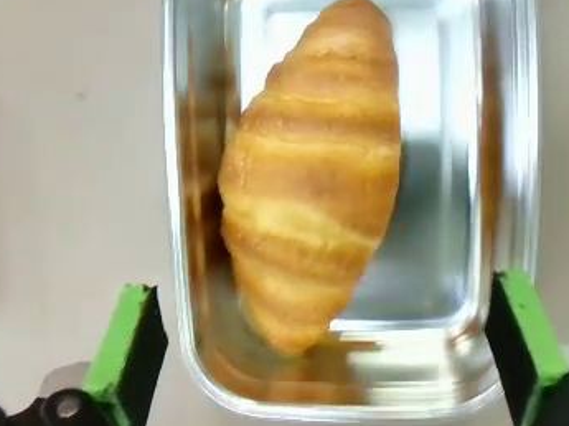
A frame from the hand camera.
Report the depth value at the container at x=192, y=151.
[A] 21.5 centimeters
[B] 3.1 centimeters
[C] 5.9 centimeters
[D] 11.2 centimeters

[A] 21.5 centimeters

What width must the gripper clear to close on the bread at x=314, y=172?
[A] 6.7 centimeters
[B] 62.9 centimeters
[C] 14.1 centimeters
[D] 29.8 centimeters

[A] 6.7 centimeters

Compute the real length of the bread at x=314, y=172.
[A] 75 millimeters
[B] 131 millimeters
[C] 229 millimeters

[B] 131 millimeters

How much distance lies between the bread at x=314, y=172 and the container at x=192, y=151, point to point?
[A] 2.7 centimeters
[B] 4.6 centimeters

[B] 4.6 centimeters

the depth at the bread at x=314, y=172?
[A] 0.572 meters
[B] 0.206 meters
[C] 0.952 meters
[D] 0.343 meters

[B] 0.206 meters

